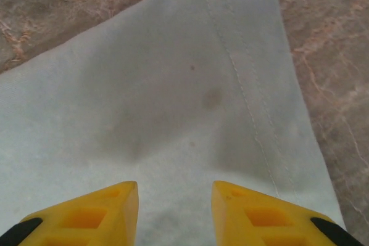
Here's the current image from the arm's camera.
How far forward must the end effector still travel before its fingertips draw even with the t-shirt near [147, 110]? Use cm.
2.3 centimetres

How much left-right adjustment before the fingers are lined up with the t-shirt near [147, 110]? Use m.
0.012 metres to the left

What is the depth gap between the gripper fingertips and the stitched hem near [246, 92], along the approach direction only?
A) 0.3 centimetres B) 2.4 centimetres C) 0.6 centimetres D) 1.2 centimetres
B

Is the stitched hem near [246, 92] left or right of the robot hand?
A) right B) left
A

